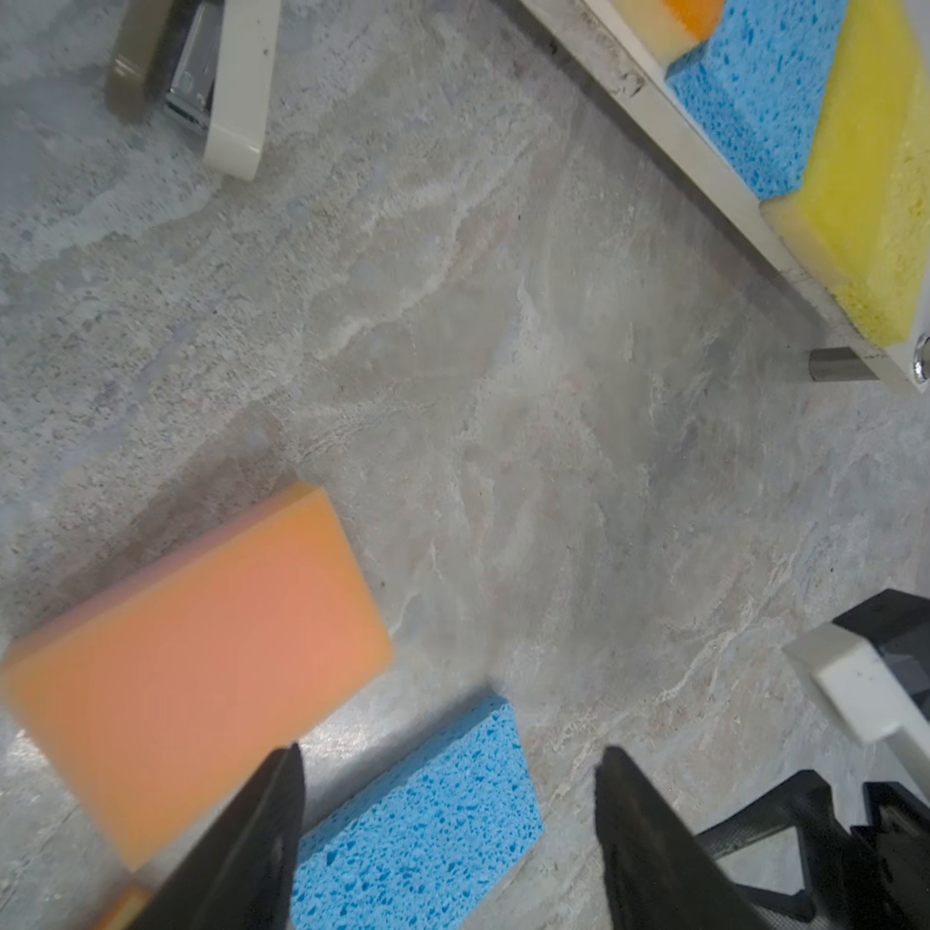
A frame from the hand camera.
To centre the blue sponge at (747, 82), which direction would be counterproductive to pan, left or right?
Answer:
left
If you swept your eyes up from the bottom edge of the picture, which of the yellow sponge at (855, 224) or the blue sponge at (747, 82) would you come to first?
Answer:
the yellow sponge
